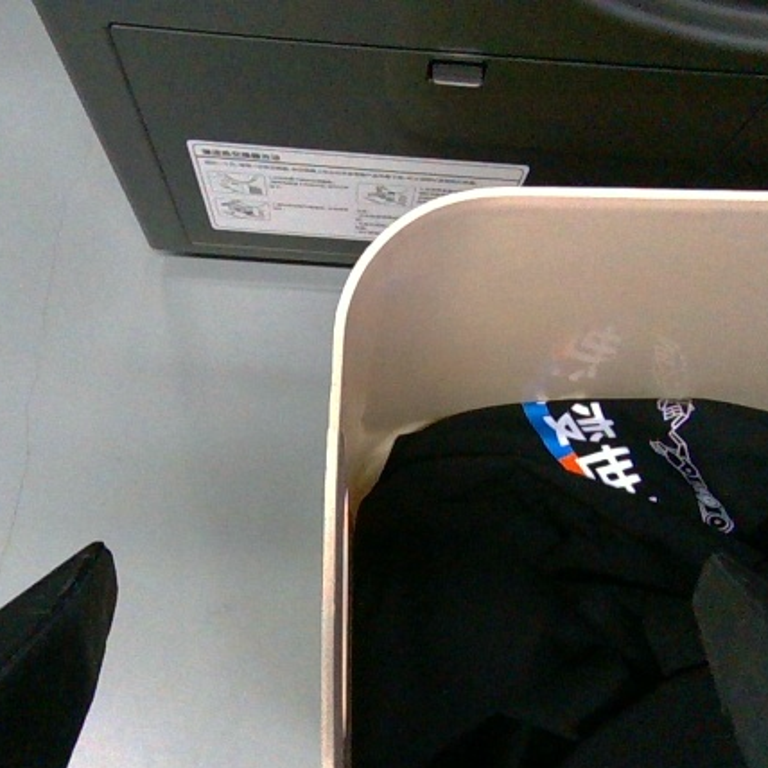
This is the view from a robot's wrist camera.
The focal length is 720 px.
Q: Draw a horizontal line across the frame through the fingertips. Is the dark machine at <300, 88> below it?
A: no
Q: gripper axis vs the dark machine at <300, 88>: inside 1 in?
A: no
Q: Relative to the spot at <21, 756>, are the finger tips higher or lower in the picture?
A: higher
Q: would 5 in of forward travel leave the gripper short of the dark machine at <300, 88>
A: yes
